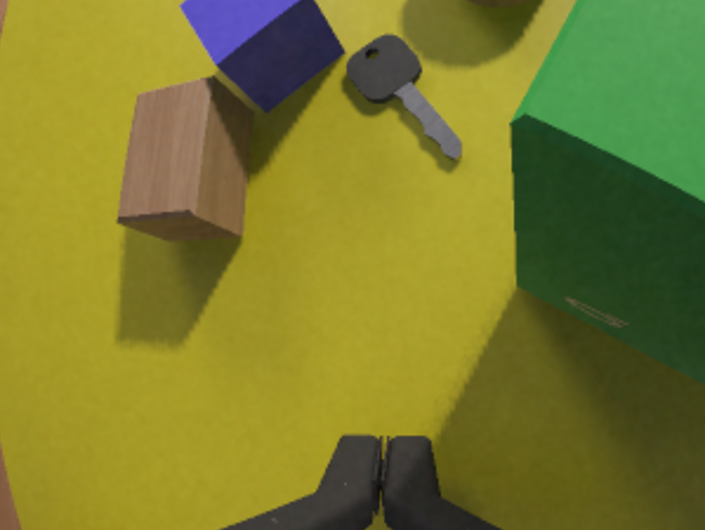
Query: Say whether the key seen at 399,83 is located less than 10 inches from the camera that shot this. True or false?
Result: True.
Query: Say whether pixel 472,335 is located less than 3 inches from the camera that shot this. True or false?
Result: False.
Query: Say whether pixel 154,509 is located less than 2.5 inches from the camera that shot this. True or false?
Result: False.
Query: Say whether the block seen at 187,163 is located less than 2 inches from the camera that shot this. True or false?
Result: False.
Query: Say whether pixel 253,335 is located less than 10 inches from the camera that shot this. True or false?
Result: True.
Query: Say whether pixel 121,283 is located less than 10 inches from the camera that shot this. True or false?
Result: True.
